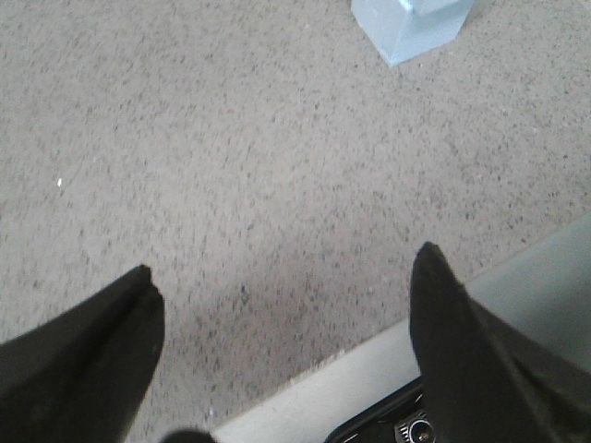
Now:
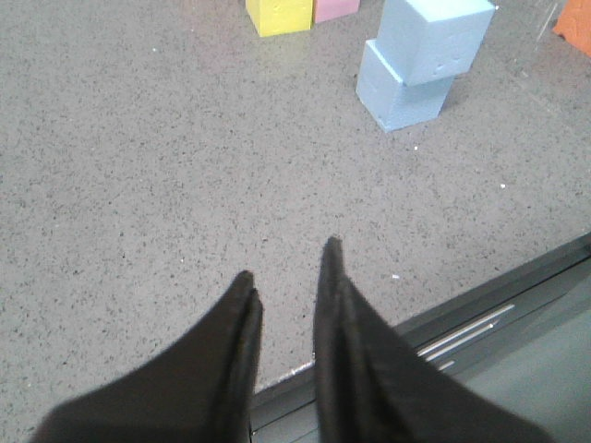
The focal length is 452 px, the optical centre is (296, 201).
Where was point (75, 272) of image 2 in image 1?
[35, 286]
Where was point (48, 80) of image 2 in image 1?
out of view
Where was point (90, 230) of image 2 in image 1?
[45, 231]
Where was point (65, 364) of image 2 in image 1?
hidden
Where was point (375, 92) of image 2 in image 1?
[376, 15]
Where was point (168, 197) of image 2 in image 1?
[131, 181]
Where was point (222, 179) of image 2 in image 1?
[193, 150]
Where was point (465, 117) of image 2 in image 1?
[491, 35]
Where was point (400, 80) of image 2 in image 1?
[409, 7]
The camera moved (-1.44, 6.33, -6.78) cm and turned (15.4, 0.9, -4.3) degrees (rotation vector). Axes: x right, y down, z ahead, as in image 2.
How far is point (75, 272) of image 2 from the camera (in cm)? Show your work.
Match in image 1: (35, 286)
Lens distortion: small
With the camera's turn undone = (35, 286) rotated by (-15.4, -0.9, 4.3) degrees = (-9, 400)
Disparity in y = 400 − 272 = 128 px
Pixels from centre = 400 − 201 = 199 px
Depth = (focal length × move down − pixels from centre × move ahead) / disparity = (452 × 6.33 − 199 × (-6.78)) / 128 = (2861.16 − (-1349.22)) / 128 = 4210.38 / 128 = 32.9 cm
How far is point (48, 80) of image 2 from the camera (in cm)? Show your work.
Match in image 1: out of view, so can't triangulate
Estimated depth ≈ 44.6 cm
